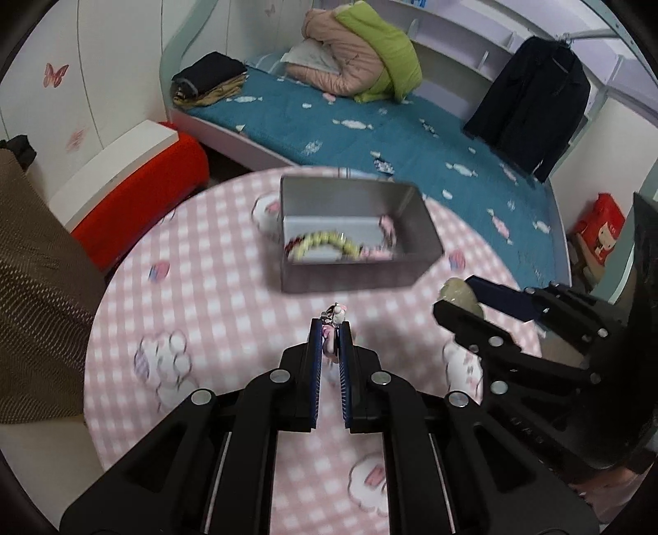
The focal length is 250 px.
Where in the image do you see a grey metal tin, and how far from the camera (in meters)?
[415,231], 0.256 meters

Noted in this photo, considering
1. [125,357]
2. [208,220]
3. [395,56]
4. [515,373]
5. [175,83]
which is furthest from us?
[395,56]

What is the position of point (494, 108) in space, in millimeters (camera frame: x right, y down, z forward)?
(878, -828, 934)

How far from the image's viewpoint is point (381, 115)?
103.1 cm

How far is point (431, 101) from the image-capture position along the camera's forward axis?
4.299 feet

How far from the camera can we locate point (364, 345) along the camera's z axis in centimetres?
22.6

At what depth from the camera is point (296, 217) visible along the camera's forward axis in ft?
0.909

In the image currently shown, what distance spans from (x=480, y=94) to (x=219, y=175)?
1.622 m

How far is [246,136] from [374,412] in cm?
94.6

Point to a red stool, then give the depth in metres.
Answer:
(144,198), 0.784 metres

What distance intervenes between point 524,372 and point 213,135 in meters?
1.132

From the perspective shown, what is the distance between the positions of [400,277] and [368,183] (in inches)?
3.88

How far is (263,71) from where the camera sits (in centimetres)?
111.0

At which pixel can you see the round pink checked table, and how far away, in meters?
[214,305], 0.218 meters

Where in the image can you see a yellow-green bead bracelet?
(321, 243)

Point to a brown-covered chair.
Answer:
[37,289]

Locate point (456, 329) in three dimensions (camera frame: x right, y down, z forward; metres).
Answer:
(0.071, 0.037, 0.126)

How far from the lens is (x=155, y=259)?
0.224 meters

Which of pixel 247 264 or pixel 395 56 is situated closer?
pixel 247 264

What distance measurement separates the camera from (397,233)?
294 mm

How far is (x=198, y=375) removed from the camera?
183 millimetres

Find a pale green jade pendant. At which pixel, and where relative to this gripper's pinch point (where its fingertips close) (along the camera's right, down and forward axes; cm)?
[459, 294], offset (8.7, -1.5, 2.1)

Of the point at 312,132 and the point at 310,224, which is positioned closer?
the point at 310,224
